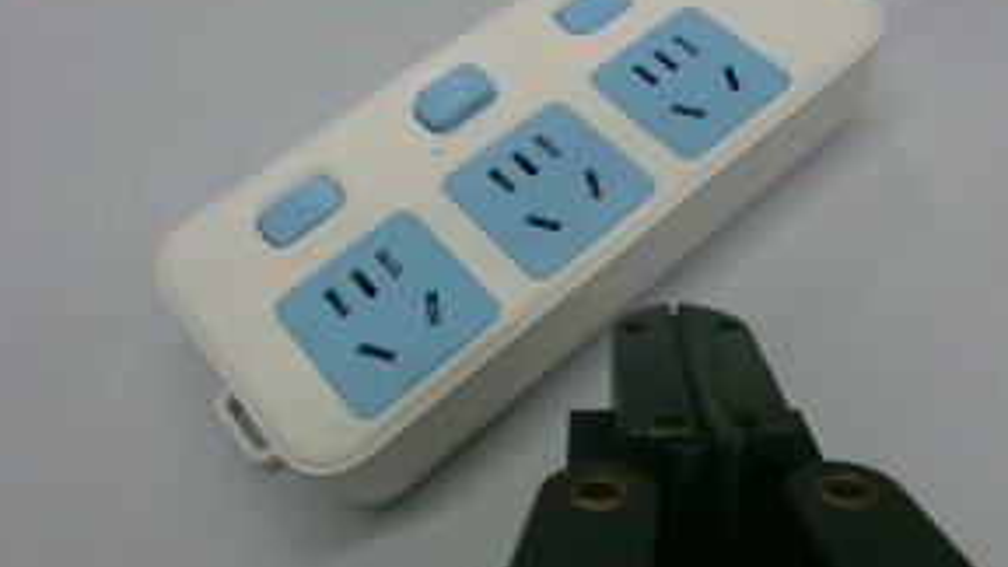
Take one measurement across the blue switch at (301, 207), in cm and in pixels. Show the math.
Actual size ≈ 1.8 cm
Edges: (263, 236), (334, 184)
Apparent size = sqrt((334 - 263)^2 + (236 - 184)^2) = 88 px
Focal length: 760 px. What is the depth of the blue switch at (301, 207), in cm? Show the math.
Distance from the camera = focal length * actual size / apparent size = 760 * 1.8 / 88 = 15.5 cm
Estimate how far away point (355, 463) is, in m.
0.138
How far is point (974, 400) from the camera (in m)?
0.167
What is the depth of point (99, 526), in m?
0.163
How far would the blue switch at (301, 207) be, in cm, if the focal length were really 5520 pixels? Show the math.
Distance from the camera = focal length * actual size / apparent size = 5520 * 1.8 / 88 = 112.9 cm
